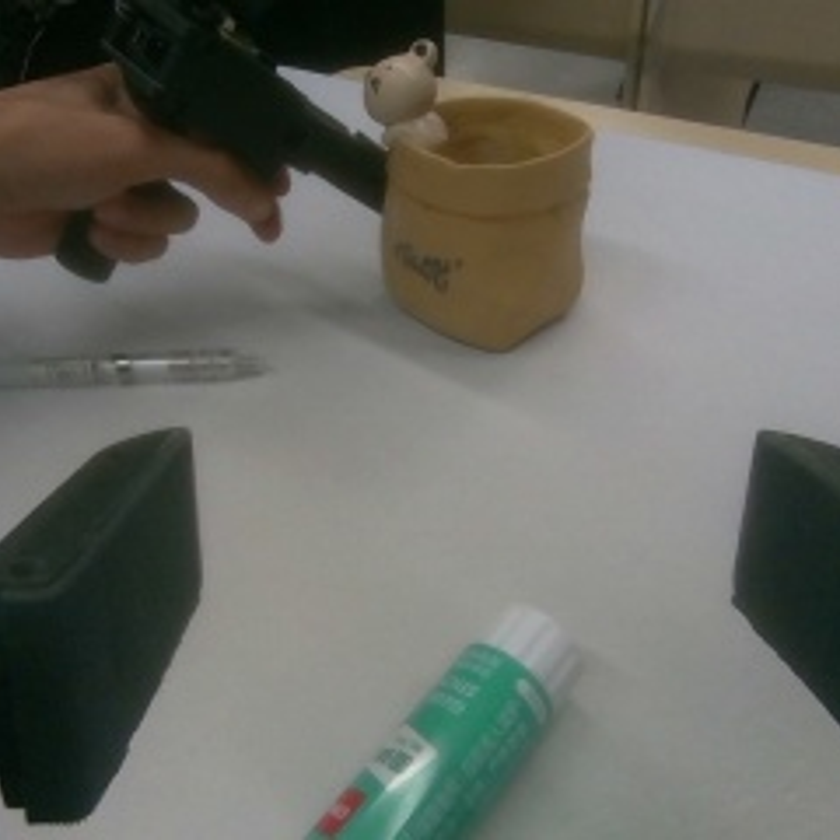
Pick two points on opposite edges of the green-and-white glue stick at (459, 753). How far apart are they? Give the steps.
Actual size ~ 2.4 cm
Edges: (409, 711), (500, 788)
Apparent size = sqrt((500 - 409)**2 + (788 - 711)**2) = 119 px
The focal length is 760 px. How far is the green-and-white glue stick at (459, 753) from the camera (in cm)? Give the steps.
Depth = focal length * actual size / apparent size = 760 * 2.4 / 119 = 15.3 cm
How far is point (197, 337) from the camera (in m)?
0.329
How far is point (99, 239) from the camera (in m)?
0.290
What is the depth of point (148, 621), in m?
0.080
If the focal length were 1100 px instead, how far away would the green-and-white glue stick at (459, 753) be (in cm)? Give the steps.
Depth = focal length * actual size / apparent size = 1100 * 2.4 / 119 = 22.2 cm
